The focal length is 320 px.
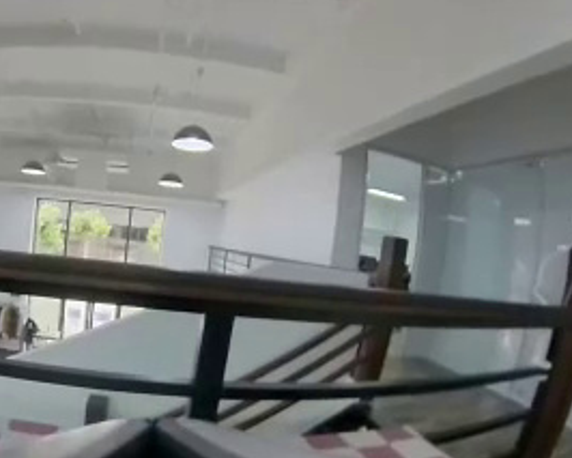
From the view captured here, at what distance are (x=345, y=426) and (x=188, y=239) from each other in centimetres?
381.5

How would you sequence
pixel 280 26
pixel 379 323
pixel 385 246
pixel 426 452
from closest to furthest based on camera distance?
pixel 426 452
pixel 379 323
pixel 385 246
pixel 280 26

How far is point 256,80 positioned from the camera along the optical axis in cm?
439.7

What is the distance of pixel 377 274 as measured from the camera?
8.650 feet

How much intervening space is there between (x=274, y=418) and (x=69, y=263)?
212.7 centimetres

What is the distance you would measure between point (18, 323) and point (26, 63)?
4.721m

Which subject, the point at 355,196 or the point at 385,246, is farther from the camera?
the point at 355,196

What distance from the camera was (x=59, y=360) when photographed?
5.011ft

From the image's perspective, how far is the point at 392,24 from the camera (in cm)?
260.9

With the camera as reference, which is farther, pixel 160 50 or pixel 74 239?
pixel 74 239

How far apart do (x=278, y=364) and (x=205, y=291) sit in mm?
1837

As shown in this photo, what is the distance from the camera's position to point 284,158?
4243 mm

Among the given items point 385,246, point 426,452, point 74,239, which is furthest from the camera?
point 74,239

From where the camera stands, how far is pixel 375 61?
9.247ft

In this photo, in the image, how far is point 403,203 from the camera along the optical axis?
456.8cm

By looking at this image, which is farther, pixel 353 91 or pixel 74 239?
pixel 74 239

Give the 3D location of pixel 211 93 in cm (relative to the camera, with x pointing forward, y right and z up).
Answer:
(462.7, -97.1, 200.8)

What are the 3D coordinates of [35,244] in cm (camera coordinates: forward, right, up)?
(404.3, -382.1, -17.0)

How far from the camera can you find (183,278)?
0.568m

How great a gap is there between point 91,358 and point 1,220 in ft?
13.639

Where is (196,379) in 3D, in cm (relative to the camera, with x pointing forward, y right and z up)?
(58.8, -15.8, -29.7)

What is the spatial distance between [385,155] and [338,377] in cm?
271.0

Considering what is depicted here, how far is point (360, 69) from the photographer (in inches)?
118.69
